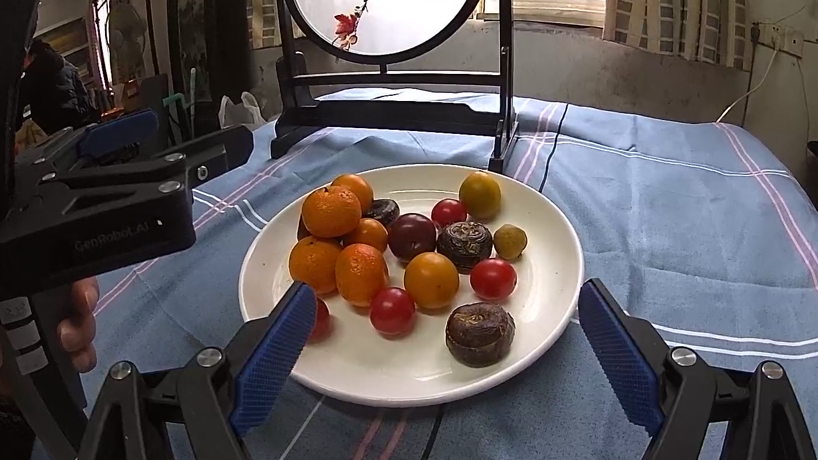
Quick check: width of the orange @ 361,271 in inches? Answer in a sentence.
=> The true width of the orange @ 361,271 is 1.4 in.
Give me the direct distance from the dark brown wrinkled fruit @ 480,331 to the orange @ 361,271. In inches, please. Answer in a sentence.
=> The distance separating the dark brown wrinkled fruit @ 480,331 and the orange @ 361,271 is roughly 3.3 in.
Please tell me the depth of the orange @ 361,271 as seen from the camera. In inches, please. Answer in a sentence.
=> Relative to the camera, the orange @ 361,271 sits at a depth of 8.6 in.
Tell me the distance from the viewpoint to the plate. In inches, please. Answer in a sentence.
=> Measured from the camera, the plate is 7.7 in away.
